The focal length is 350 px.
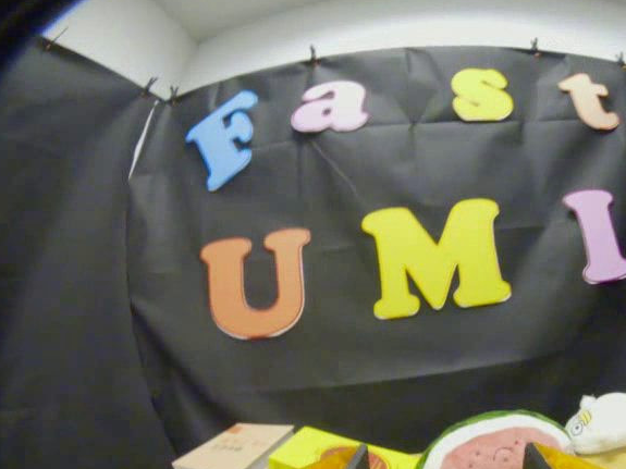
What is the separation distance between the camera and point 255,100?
46.08 inches

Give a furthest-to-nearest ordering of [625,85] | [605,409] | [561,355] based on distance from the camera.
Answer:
[625,85] > [561,355] > [605,409]

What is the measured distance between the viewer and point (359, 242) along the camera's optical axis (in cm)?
92.8

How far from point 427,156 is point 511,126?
0.922ft

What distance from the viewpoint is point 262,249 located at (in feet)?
3.305

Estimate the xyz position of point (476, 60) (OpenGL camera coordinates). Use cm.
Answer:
(46.2, 71.8, -97.6)

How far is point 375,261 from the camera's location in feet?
2.957

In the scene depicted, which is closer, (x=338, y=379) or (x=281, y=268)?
(x=338, y=379)

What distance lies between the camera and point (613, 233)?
2.313 ft

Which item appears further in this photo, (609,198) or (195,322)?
(195,322)

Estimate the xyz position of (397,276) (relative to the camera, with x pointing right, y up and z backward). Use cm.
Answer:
(21.6, -12.4, -86.8)

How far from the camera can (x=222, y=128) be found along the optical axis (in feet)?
3.869

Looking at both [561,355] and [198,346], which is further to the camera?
[198,346]

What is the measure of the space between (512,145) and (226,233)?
887mm

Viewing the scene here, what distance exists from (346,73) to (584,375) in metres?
1.315

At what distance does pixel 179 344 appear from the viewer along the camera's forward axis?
0.990 metres

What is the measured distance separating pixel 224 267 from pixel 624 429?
42.88 inches

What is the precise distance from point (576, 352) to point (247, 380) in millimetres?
915

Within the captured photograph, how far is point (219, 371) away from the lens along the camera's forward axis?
93.2 cm

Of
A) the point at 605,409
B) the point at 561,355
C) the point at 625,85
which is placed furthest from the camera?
the point at 625,85

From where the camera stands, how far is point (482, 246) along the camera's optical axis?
2.700 ft

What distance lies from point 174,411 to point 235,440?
438 mm

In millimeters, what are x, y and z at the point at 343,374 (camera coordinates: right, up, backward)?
(60, -404, -832)
